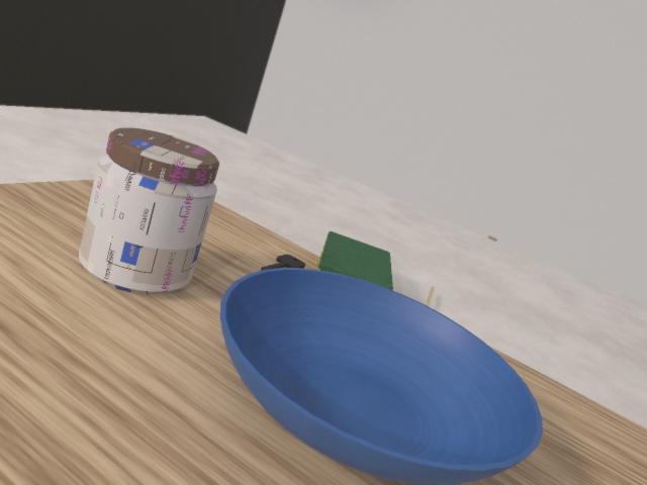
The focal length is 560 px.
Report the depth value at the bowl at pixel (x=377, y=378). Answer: 14.5 inches
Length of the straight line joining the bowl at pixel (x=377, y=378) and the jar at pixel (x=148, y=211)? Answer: 7.1 inches
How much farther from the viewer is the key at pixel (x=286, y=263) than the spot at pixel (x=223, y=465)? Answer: 9.8 inches
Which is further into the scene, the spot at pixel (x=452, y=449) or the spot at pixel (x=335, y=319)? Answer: the spot at pixel (x=335, y=319)
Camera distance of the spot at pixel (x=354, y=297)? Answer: 16.0 inches
